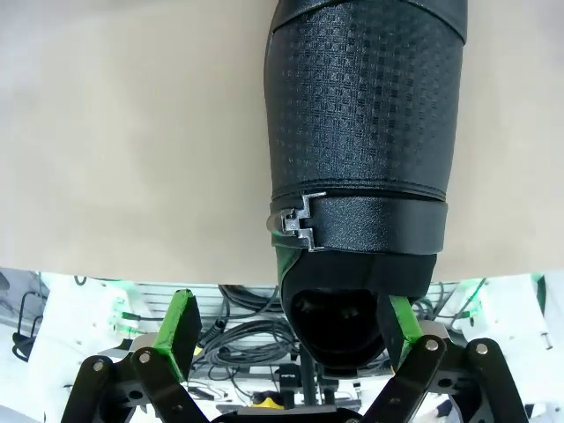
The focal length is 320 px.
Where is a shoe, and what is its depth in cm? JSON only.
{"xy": [366, 132], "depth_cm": 11.0}
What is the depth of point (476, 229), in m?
0.23
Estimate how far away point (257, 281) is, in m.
0.28
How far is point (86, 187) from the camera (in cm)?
20.4
